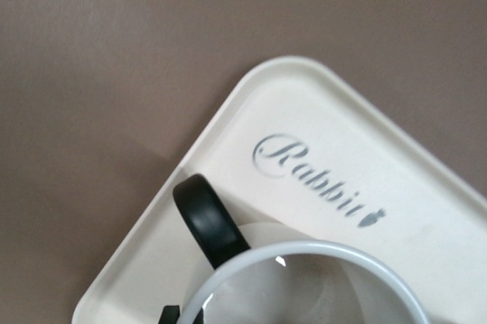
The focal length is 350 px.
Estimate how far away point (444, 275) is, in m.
0.216
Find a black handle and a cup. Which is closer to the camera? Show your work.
Black handle: pixel (218, 236), depth ≈ 12.4 cm
Cup: pixel (311, 301), depth ≈ 20.2 cm
Depths: 12.4 < 20.2
Closer: black handle
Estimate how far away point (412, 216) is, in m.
0.208
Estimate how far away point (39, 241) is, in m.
0.212
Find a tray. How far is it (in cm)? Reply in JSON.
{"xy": [296, 152], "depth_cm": 20.0}
